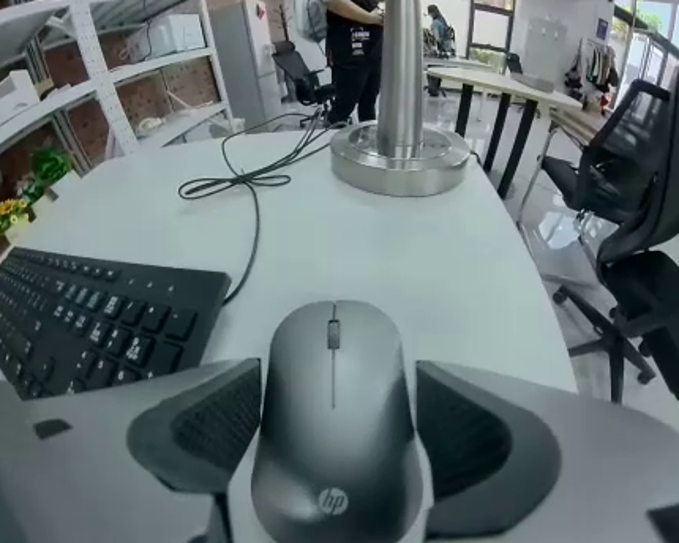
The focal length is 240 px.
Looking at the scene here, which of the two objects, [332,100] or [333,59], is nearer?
[333,59]

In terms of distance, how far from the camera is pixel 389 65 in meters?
0.157

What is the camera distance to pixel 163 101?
1453 millimetres

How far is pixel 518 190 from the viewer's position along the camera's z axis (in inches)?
59.91

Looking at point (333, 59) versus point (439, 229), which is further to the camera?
point (333, 59)

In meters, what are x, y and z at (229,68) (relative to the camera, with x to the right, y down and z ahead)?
(-1.122, -2.032, 1.794)

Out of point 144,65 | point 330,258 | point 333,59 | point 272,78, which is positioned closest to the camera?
point 330,258

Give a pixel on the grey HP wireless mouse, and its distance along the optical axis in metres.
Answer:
(333, 423), 0.078 metres

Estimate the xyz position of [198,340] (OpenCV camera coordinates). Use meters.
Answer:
(-0.079, 0.040, 0.123)

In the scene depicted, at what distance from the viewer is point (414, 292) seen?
0.157 meters

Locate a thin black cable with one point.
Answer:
[250,185]

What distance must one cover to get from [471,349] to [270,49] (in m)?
3.158

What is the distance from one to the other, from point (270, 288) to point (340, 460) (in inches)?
4.56

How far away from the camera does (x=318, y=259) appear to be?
0.178 meters

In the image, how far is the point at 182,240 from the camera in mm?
197

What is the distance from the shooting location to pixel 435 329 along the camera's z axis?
5.55 inches

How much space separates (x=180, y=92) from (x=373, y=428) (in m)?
2.719

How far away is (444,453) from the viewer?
7.5 cm

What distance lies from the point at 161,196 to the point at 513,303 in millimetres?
380
